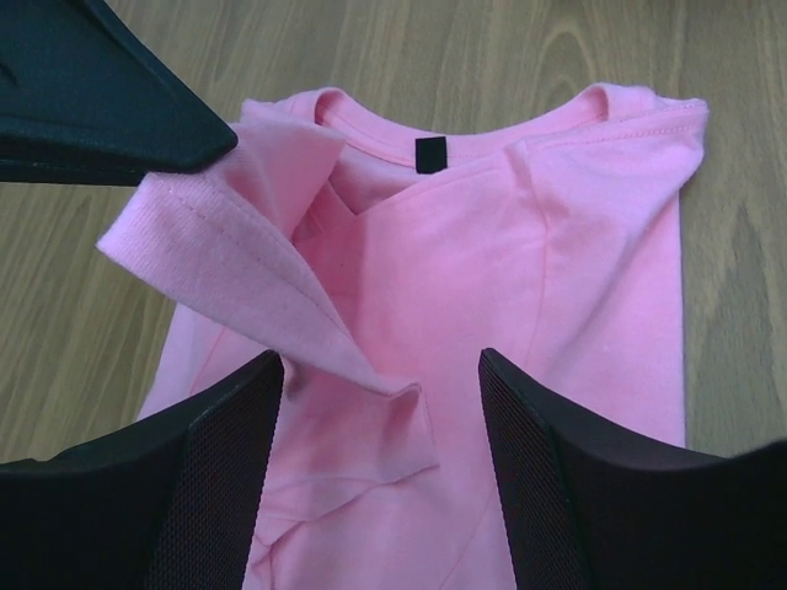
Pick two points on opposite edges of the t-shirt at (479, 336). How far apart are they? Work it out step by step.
True size ≈ 23.1 cm
Opposite edges: (167, 336), (681, 336)
Size in pixels = 681 - 167 = 514 px
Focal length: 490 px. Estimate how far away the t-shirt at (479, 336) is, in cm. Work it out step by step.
Depth = focal length × true size / size in pixels = 490 × 23.1 / 514 = 22.0 cm
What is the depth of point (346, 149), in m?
0.259
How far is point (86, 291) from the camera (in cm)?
27.7
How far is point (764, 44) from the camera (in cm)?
22.4
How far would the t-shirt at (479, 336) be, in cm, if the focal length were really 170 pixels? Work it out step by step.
Depth = focal length × true size / size in pixels = 170 × 23.1 / 514 = 7.6 cm
